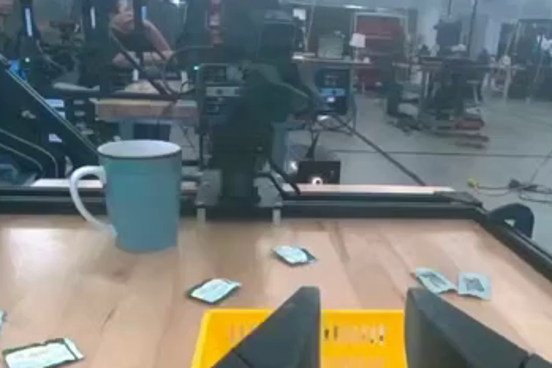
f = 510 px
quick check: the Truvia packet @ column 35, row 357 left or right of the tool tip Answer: left
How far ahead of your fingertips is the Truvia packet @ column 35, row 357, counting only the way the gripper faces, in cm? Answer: 24.4
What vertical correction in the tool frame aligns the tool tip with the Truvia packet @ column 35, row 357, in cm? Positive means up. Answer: -17.2
